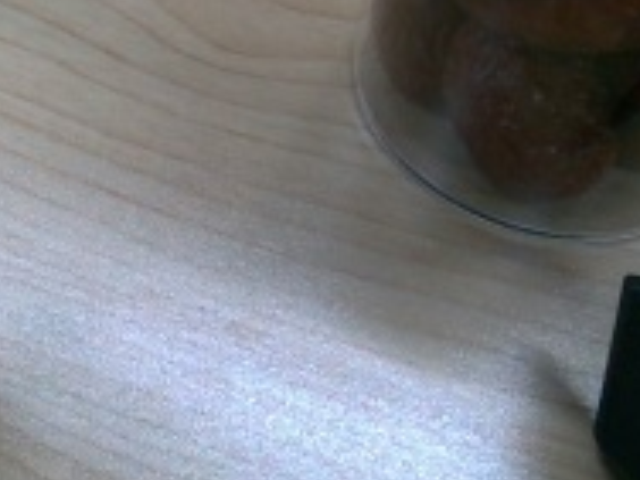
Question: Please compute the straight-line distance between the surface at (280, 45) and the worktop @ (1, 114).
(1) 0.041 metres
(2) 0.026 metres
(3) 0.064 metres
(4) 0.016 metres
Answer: 3

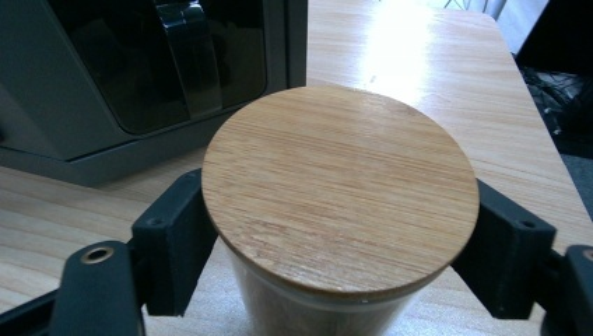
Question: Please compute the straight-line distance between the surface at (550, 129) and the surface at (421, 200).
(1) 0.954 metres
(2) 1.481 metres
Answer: 2

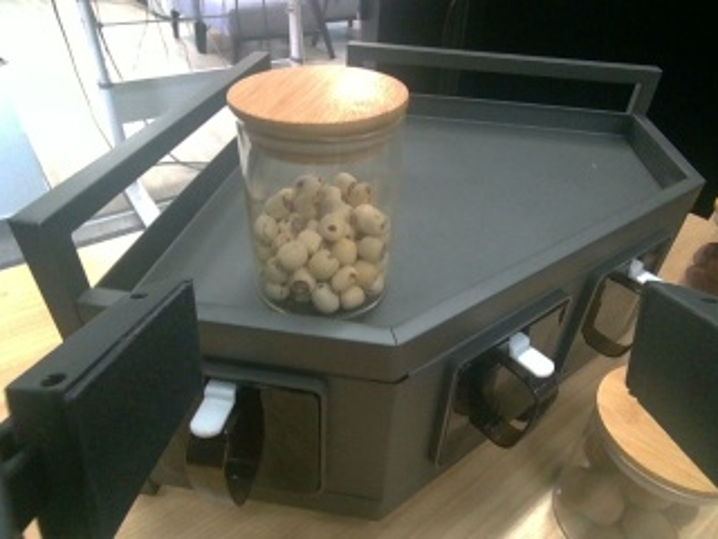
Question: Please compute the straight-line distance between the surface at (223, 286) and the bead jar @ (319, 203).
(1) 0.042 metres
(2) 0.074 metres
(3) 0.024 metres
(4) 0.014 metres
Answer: 2

